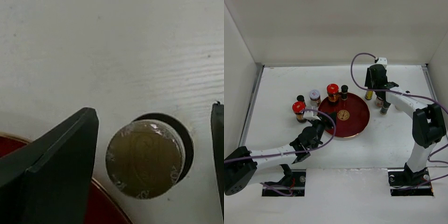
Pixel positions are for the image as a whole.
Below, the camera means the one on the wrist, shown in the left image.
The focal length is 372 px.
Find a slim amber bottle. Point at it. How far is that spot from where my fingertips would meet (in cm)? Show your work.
Where the fingertips would meet: pixel (153, 115), depth ≈ 14.9 cm
Slim amber bottle: pixel (147, 159), depth ≈ 13.1 cm
Ahead = object depth − fingertip depth = 13.1 − 14.9 = -1.8 cm
Right of the fingertips ≈ -0.1 cm
Down from the fingertips ≈ 1.3 cm
Total distance = √(ahead² + right² + down²) = √((-1.8)² + (-0.1)² + 1.3²) = 2.2 cm
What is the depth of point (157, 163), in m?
0.130
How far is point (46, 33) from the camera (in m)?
0.301
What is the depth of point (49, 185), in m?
0.092
